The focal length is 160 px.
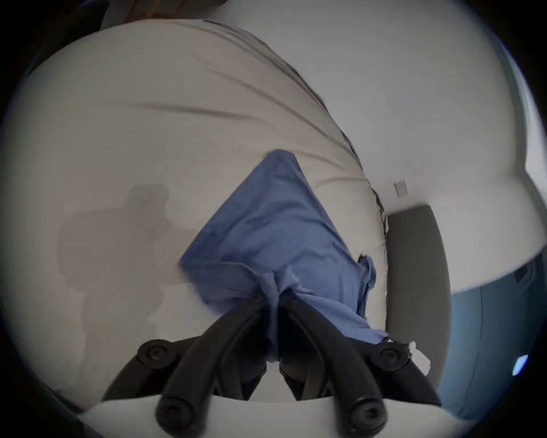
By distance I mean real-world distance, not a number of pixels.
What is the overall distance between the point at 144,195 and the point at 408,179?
62.22 inches

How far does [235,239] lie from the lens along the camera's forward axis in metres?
0.217

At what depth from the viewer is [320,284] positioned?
33.4 centimetres

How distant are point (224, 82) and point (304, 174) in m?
0.319

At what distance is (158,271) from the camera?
148mm

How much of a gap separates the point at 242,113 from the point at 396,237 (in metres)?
1.463

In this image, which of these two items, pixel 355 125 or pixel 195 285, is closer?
pixel 195 285

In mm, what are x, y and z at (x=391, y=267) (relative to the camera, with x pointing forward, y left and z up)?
(1028, -925, -376)

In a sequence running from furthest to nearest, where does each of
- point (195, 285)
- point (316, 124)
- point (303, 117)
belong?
point (316, 124)
point (303, 117)
point (195, 285)

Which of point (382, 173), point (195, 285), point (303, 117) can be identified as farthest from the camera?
point (382, 173)

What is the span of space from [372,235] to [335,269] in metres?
0.583

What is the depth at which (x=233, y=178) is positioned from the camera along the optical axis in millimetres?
254

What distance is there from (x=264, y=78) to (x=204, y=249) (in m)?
0.597

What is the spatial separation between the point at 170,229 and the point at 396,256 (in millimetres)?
1445

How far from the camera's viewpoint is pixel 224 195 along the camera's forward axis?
0.768 feet

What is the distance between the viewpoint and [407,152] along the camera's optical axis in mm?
874

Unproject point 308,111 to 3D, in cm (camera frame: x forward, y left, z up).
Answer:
(61.5, -15.8, 48.4)

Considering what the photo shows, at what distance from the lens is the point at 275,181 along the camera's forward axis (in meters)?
0.308

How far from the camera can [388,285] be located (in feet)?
3.117

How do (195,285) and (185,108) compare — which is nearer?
(195,285)

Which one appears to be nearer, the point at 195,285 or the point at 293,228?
the point at 195,285

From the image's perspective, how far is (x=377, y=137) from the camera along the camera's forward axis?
0.913m

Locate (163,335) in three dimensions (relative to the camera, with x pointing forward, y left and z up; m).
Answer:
(0.127, 0.127, -0.134)
